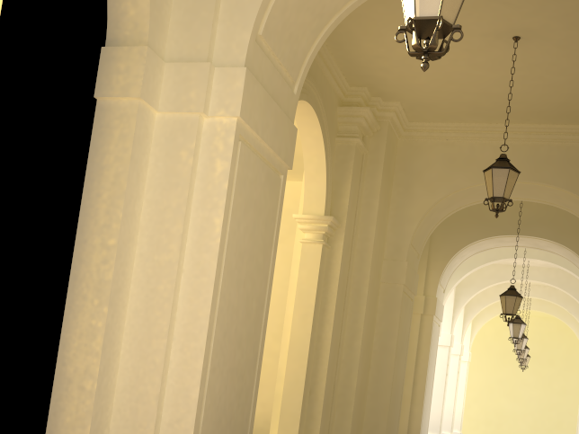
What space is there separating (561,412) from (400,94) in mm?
28803

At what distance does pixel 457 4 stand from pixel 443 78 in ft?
27.9

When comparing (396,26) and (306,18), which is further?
(396,26)

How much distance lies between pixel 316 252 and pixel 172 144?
652 cm

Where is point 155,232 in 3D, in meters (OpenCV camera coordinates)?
(-1.11, 0.13, 6.57)

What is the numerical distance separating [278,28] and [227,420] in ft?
11.5

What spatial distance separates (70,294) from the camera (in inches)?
249

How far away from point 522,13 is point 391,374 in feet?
21.7

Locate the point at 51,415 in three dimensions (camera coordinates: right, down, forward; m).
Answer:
(-1.90, 1.58, 6.12)

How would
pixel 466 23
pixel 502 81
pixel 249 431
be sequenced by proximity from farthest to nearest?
pixel 502 81, pixel 466 23, pixel 249 431

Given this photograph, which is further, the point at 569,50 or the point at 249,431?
the point at 569,50

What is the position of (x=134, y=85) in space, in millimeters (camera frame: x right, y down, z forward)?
(-1254, -1046, 6545)

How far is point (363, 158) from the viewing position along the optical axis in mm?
14100

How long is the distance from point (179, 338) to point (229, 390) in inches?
31.2

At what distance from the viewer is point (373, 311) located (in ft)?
46.8

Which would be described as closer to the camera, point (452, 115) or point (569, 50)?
point (569, 50)

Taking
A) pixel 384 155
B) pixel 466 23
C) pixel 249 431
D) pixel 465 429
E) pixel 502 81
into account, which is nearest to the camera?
pixel 249 431

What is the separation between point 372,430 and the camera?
14.0 meters

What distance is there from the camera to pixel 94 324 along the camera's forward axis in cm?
619

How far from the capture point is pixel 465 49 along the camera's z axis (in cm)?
1189

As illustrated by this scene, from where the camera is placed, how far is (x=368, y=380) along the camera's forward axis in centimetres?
1424

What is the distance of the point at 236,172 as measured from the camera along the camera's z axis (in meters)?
6.76

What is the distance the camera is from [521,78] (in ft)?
41.3
